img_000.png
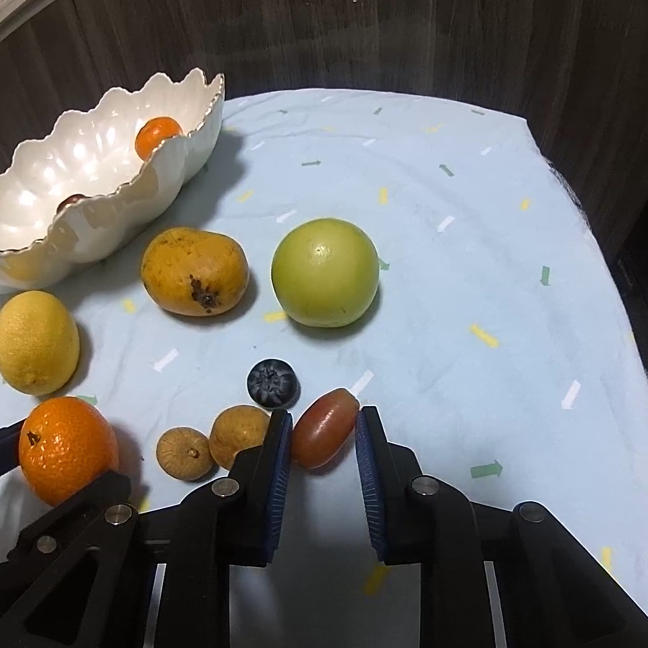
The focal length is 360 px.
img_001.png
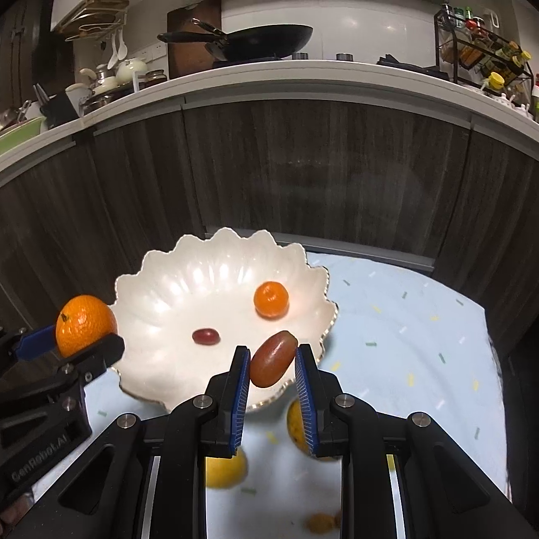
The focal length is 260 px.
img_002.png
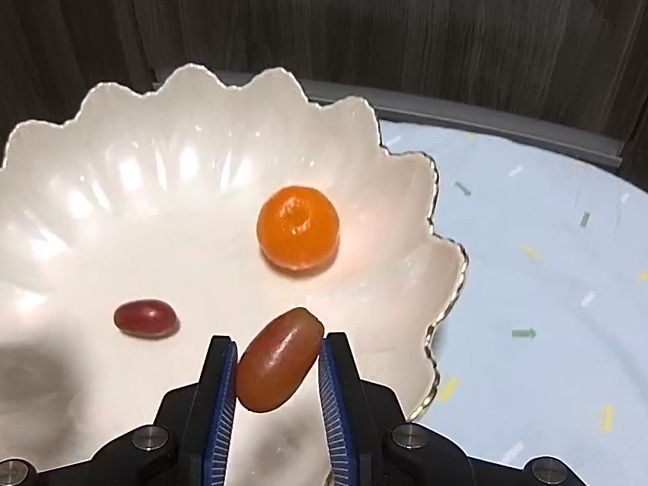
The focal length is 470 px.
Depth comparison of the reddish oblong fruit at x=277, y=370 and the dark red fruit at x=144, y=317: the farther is the dark red fruit.
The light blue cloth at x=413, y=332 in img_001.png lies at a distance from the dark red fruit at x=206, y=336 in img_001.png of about 27 cm.
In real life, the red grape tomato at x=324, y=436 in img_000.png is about 3 cm long.
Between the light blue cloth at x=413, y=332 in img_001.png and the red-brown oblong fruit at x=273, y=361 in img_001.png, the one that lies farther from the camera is the light blue cloth.
